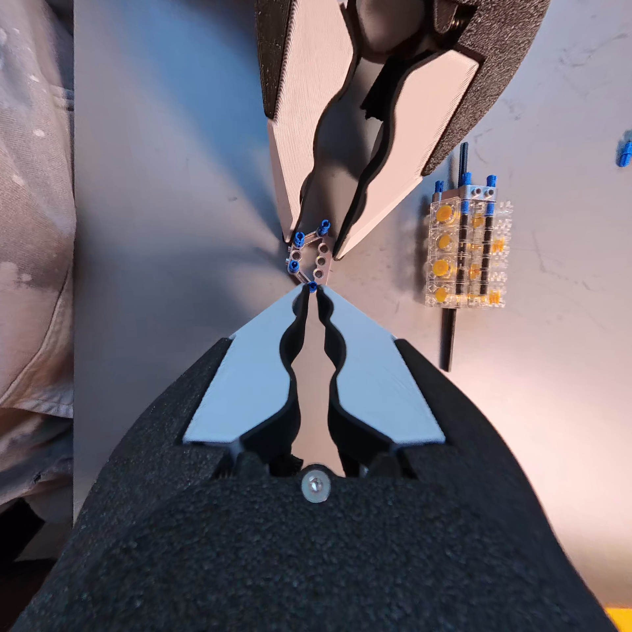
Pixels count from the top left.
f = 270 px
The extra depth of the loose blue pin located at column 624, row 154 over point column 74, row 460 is 0.03 metres.
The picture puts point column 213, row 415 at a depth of 0.07 metres.
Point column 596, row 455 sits 0.20 metres from the camera.
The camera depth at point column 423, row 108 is 0.11 metres.
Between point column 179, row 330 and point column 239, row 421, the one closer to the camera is point column 239, row 421.
